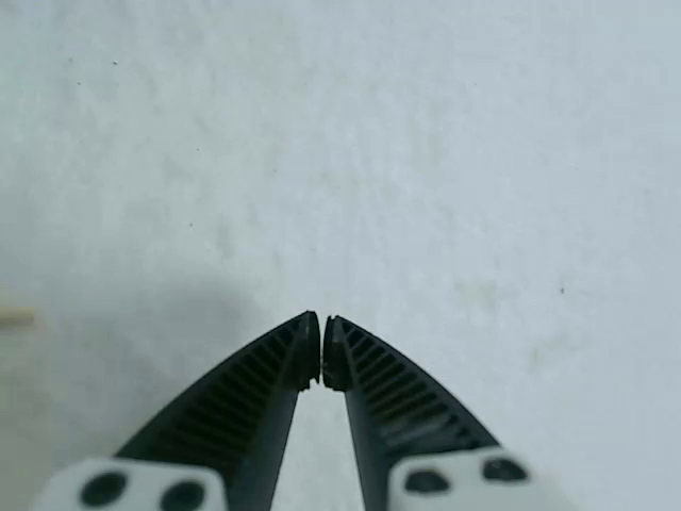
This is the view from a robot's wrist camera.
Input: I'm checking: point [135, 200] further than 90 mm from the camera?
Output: Yes.
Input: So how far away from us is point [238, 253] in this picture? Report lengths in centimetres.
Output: 17.6 cm.
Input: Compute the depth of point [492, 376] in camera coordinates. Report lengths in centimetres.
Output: 21.3 cm.
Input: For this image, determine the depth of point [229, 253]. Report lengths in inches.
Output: 6.9 in.
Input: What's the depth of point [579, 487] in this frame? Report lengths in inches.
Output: 8.7 in.
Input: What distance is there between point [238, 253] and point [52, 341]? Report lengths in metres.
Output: 0.064 m.
